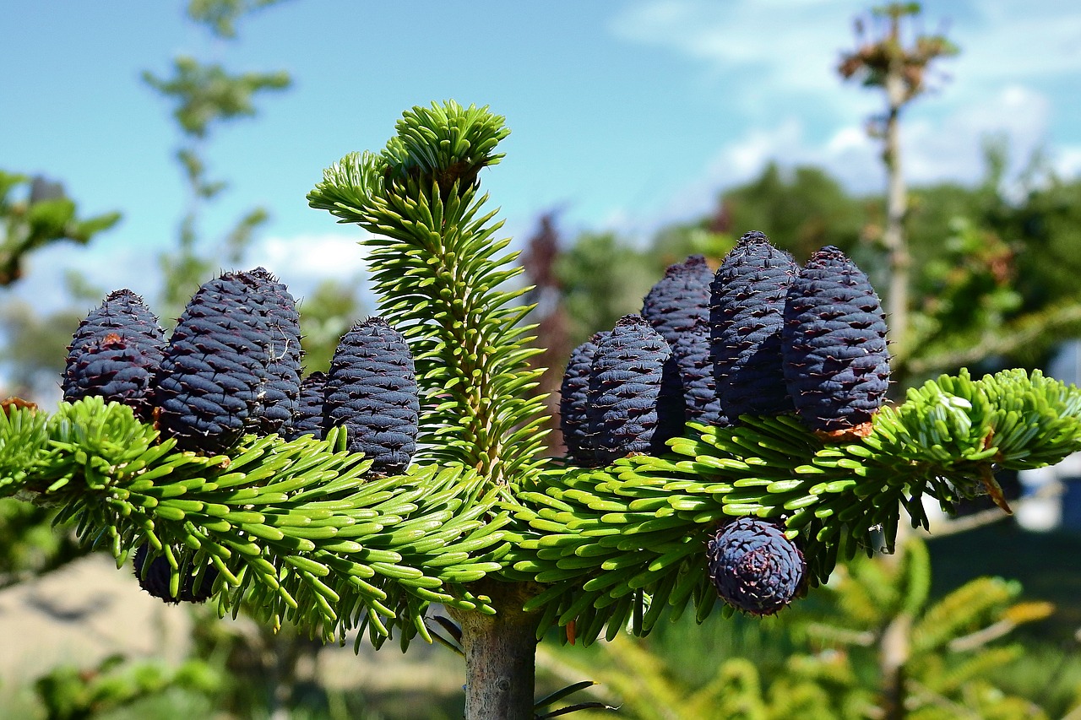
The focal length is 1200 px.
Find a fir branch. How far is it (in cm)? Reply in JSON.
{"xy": [448, 287], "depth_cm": 39.7}
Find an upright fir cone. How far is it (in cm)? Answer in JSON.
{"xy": [834, 345], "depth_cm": 34.7}
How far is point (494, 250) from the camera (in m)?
0.398
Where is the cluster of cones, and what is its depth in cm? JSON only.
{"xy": [736, 376], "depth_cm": 36.5}
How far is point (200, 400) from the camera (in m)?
0.352
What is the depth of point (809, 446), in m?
0.358
